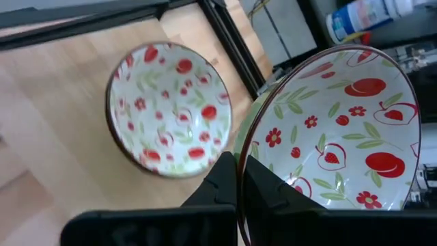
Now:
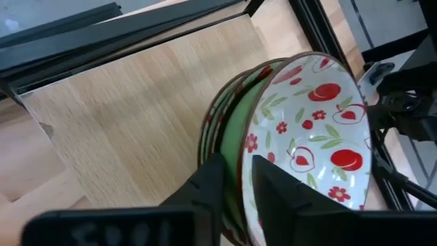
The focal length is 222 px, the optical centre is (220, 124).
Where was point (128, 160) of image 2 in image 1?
[52, 123]
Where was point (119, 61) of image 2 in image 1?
[41, 44]
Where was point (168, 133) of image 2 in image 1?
[88, 104]
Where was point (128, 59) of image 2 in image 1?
[50, 44]
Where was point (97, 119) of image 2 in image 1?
[22, 89]
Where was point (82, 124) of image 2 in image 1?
[7, 92]
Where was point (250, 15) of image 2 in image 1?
[158, 20]
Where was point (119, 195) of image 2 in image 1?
[44, 150]
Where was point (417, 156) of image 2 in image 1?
hidden
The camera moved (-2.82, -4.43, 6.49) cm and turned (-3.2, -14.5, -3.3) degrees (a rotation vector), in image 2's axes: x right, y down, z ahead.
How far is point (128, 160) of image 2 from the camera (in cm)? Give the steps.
Same point in image 1: (52, 123)
Lens distortion: small
Without the rotation = (52, 123) rotated by (3.2, 14.5, 3.3) degrees = (128, 105)
Parallax in y = 105 - 160 = -55 px
Pixels from centre = 105 - 124 = -19 px
Depth = (focal length * move down - pixels from centre * move ahead) / parallax = (222 * (-4.43) - (-19) * 6.49) / (-55) = (-983.46 - (-123.31)) / (-55) = -860.15 / (-55) = 15.6 cm
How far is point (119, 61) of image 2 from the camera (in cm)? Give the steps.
Same point in image 1: (41, 44)
Lens distortion: small
Without the rotation = (41, 44) rotated by (3.2, 14.5, 3.3) degrees = (121, 35)
Parallax in y = 35 - 61 = -26 px
Pixels from centre = 35 - 124 = -89 px
Depth = (focal length * move down - pixels from centre * move ahead) / parallax = (222 * (-4.43) - (-89) * 6.49) / (-26) = (-983.46 - (-577.61)) / (-26) = -405.85 / (-26) = 15.6 cm
